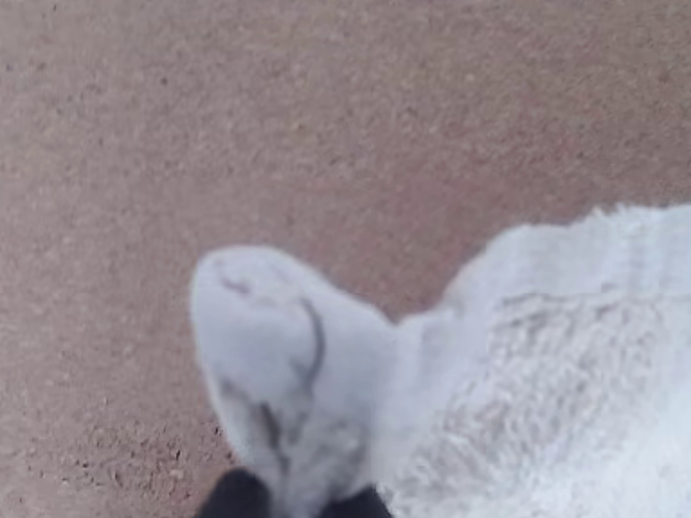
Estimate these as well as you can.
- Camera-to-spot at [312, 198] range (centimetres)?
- 22.2 centimetres
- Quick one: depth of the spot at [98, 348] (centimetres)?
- 21.6 centimetres
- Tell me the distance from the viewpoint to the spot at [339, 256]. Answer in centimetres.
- 22.5 centimetres
